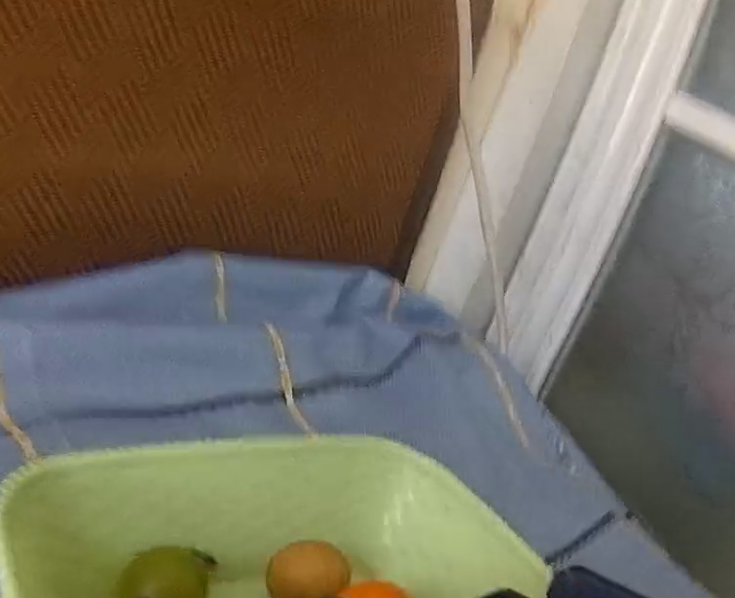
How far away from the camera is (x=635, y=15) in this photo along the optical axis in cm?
51.1

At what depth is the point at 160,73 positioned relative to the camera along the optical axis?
0.353 metres

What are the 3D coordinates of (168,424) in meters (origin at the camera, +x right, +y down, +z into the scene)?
(-0.095, 0.059, 0.335)

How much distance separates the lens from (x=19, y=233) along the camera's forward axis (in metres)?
0.339

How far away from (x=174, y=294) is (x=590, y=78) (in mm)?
371

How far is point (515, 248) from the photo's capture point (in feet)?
1.910

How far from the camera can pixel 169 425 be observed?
0.335m

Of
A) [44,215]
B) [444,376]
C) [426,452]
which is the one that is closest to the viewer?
[44,215]

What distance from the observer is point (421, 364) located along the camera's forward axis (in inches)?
17.73

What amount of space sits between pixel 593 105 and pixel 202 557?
1.537 ft

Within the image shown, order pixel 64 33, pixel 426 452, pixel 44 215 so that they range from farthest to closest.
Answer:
pixel 426 452
pixel 44 215
pixel 64 33

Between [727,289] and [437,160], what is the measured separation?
230 mm

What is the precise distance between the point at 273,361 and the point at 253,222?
0.097m

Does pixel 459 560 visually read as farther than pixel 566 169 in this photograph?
No

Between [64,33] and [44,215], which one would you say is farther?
[44,215]

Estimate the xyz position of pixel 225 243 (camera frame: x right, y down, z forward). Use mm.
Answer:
(-85, -35, 437)

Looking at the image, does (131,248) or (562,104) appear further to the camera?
(562,104)

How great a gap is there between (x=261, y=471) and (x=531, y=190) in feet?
1.307

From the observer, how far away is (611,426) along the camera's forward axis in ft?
1.779

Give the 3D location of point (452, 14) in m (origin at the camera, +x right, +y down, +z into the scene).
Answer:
(0.062, -0.195, 0.466)

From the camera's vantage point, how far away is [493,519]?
0.256m

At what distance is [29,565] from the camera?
7.29 inches

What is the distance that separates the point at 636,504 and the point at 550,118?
30.4cm
